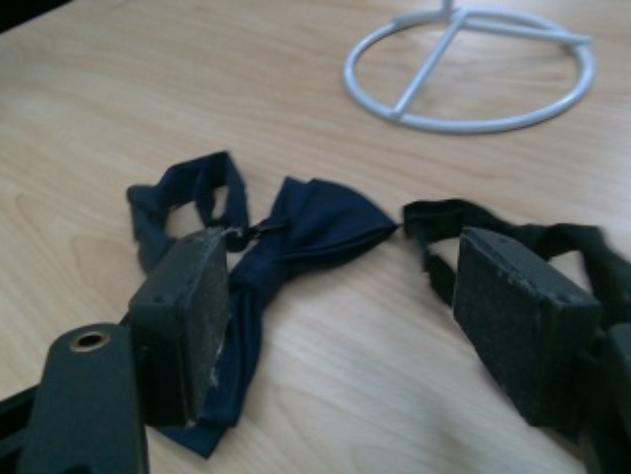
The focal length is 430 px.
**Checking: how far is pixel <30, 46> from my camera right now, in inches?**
14.6 in

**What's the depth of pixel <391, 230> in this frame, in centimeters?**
17.1 cm

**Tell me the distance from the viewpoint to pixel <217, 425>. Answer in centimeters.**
12.9 cm

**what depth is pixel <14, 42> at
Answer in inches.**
15.2 in

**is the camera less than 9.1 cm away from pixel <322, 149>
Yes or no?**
no

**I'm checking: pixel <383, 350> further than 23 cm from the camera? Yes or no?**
no

